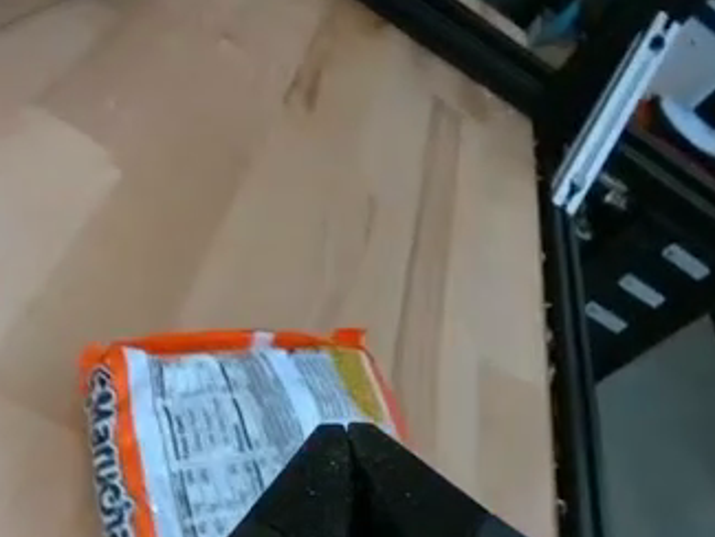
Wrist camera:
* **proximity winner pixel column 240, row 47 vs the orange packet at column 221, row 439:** The orange packet at column 221, row 439
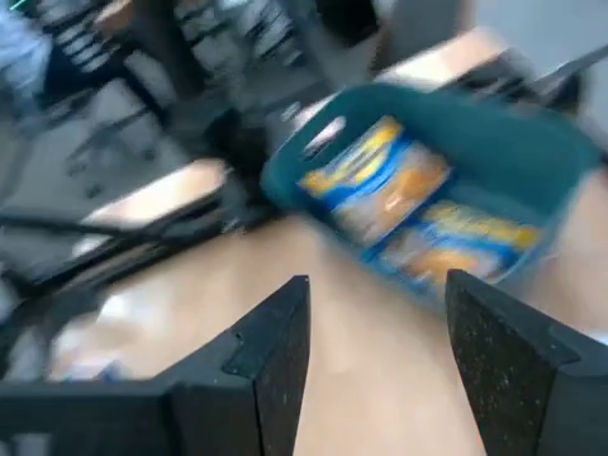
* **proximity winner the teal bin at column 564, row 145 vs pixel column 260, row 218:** The teal bin at column 564, row 145
